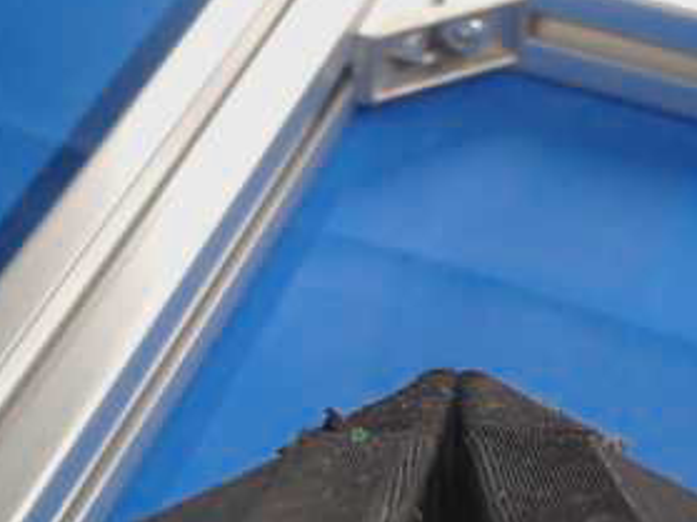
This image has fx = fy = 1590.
As far as I can tell, the point at (166,251) is 11.3 inches from the camera.
The depth of the point at (86,211) is 11.5 inches.
The Euclidean distance from the point at (166,251) to the point at (393,270) measures 2.2 inches.
